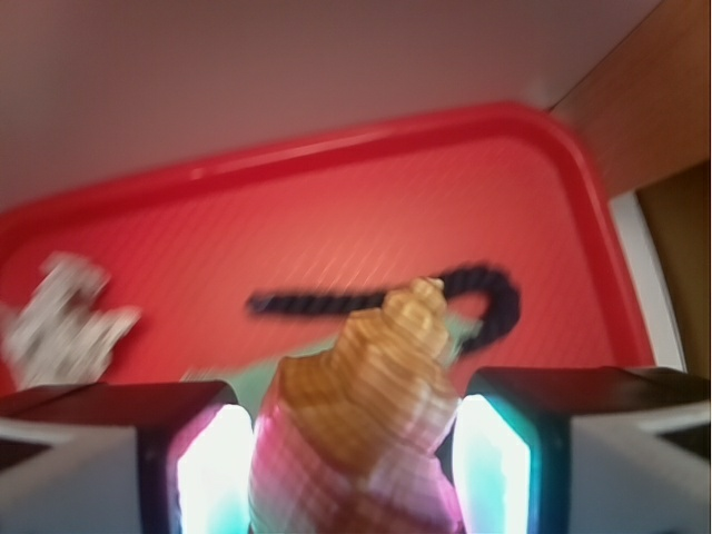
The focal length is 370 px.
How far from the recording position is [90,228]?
0.23m

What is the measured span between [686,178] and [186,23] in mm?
302

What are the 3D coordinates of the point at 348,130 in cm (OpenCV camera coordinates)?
(0.7, -9.2, 23.8)

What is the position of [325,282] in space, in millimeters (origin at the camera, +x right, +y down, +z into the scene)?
(-8, 6, 234)

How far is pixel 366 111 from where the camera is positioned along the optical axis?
227mm

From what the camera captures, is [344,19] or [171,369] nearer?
[344,19]

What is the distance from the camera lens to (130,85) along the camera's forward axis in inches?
6.57

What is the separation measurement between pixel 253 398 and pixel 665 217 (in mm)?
303

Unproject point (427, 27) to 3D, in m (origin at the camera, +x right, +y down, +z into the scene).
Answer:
(0.044, -0.119, 0.172)

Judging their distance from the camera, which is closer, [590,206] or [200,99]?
[200,99]

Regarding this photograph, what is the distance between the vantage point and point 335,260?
0.777 ft

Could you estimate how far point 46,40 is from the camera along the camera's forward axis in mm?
131

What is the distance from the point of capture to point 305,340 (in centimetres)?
22.9

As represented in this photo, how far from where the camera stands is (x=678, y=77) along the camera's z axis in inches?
6.47

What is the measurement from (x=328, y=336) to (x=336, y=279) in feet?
0.12

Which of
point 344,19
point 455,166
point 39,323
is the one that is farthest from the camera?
point 455,166

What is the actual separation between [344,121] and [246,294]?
0.13 m

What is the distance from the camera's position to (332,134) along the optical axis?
0.24 metres

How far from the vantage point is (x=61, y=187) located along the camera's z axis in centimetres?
22.5

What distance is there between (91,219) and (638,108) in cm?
34.3

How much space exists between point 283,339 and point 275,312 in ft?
0.06

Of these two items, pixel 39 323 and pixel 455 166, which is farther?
pixel 455 166

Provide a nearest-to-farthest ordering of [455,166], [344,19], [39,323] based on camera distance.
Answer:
[344,19] < [39,323] < [455,166]
